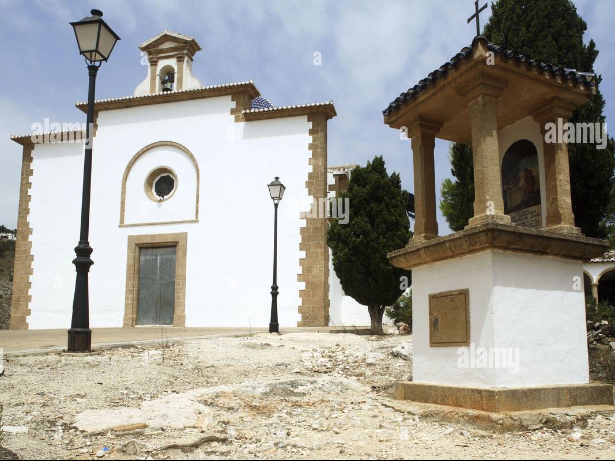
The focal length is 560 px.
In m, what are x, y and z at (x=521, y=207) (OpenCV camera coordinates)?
(2.46, -0.27, 6.36)

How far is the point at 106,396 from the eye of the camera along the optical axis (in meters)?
4.97

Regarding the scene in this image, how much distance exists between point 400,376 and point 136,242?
11.7 meters

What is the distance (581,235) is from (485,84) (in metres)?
1.70

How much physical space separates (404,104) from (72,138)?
1481 centimetres

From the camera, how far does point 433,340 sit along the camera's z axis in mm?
5432

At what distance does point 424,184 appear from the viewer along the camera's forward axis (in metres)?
6.20

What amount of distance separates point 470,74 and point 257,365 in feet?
14.0

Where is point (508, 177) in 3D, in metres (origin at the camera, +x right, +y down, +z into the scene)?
(2.37, -0.63, 6.52)

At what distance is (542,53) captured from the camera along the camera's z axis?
8676mm

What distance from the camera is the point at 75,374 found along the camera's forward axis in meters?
5.56

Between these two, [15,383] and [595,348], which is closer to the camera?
[15,383]

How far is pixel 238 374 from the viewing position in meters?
6.55

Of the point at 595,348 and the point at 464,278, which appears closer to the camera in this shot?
the point at 464,278

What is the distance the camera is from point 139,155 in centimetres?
1730

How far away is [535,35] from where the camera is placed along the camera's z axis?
29.2 ft

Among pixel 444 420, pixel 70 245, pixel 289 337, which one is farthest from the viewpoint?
pixel 70 245

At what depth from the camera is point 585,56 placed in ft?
29.1

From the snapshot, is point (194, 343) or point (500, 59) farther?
point (194, 343)

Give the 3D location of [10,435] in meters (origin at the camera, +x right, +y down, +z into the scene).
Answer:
(-1.98, 1.37, 3.74)

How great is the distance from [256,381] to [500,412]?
252cm

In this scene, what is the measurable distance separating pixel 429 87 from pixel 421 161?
0.87 metres

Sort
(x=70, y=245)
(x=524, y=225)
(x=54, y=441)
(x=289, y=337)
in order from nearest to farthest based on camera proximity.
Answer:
(x=54, y=441) → (x=524, y=225) → (x=289, y=337) → (x=70, y=245)
